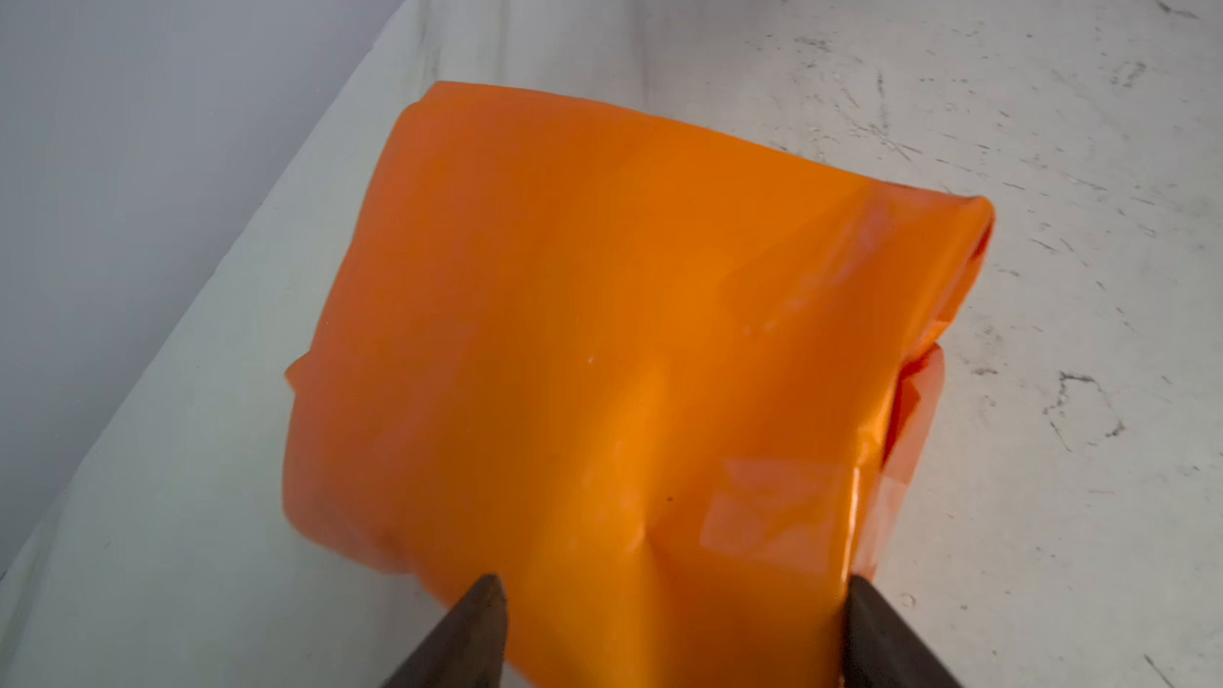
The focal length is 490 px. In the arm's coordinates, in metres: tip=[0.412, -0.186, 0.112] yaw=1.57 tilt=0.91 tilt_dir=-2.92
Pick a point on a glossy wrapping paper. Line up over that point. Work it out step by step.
Glossy wrapping paper: at (621, 371)
Going straight down, the gripper lands at: (684, 601)
Offset right in the picture ~ -0.015 m
Offset up in the picture ~ 0.047 m
Picture right, in the arm's axes = (cos(yaw), sin(yaw)) = (cos(1.57), sin(1.57)) = (0.001, 1.000)
Picture up, in the arm's axes = (-sin(yaw), cos(yaw)) = (-1.000, 0.001)
Move = offset right * picture right + offset up * picture up = -0.015 * (0.001, 1.000) + 0.047 * (-1.000, 0.001) = (-0.047, -0.015) m
Goal = tip + move = (0.412, -0.186) + (-0.047, -0.015) = (0.365, -0.201) m
Distance to move = sqrt((-0.047)**2 + (-0.015)**2) = 0.049 m
Lined up to begin with (within 0.02 m)? 0.049 >= 0.02, so no
